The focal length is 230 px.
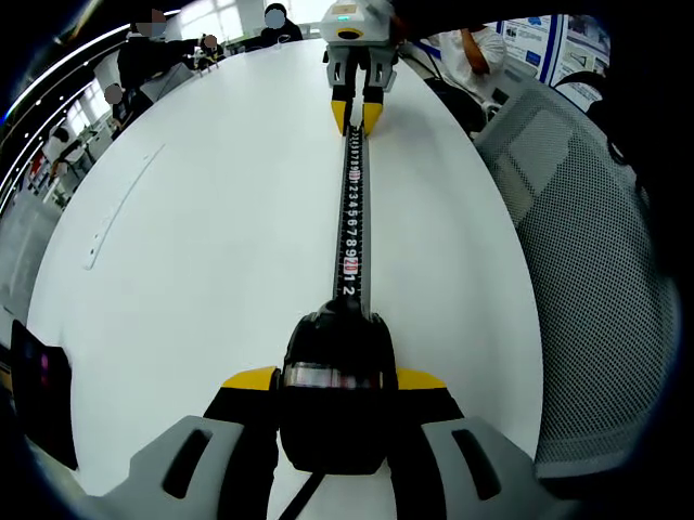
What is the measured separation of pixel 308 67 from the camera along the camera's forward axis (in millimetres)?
487

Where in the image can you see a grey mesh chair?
(586, 249)

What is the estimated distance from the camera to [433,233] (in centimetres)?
20.1

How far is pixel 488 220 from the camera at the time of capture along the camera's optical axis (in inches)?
8.09

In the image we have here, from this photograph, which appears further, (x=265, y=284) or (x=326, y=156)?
(x=326, y=156)

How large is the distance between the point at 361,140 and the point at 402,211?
0.12 metres

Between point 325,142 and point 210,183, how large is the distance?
0.522 ft

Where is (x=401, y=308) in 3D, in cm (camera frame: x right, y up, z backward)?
(4.6, -3.5, -17.3)

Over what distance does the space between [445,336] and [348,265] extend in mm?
96

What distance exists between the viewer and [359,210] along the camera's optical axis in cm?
20.8

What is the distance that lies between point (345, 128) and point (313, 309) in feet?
0.77

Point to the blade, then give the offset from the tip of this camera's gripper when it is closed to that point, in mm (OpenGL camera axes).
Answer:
(352, 206), offset (7, 112, -95)

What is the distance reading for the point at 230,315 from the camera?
0.17 metres

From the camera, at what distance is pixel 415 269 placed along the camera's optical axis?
0.613 feet

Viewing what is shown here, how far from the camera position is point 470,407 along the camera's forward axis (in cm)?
13.4

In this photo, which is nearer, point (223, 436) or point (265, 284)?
point (223, 436)

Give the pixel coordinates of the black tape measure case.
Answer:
[336,374]

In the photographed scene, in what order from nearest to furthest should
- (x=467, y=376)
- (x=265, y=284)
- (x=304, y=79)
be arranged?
(x=467, y=376) → (x=265, y=284) → (x=304, y=79)

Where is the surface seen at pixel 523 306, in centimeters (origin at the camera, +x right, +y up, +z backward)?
(17.1, -4.0, -16.4)

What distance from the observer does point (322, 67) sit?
1.560 feet
